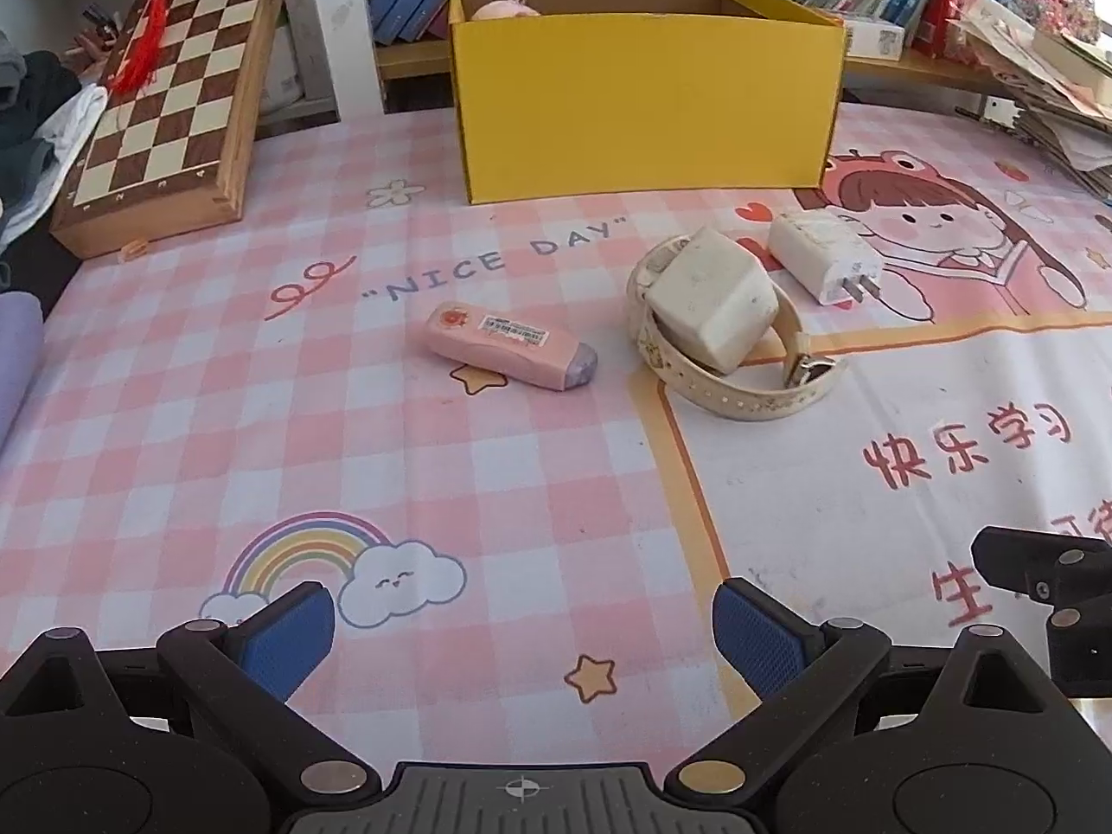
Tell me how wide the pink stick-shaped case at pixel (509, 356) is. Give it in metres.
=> 0.024 metres.
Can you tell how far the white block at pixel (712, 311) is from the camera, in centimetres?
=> 23.5 centimetres.
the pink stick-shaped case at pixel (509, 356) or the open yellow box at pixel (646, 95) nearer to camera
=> The pink stick-shaped case.
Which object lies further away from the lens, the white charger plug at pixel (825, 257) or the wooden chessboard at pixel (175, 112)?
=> The wooden chessboard.
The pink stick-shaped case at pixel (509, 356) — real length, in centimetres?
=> 7.7 centimetres.
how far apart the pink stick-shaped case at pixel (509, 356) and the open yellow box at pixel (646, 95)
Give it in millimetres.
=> 191 millimetres.
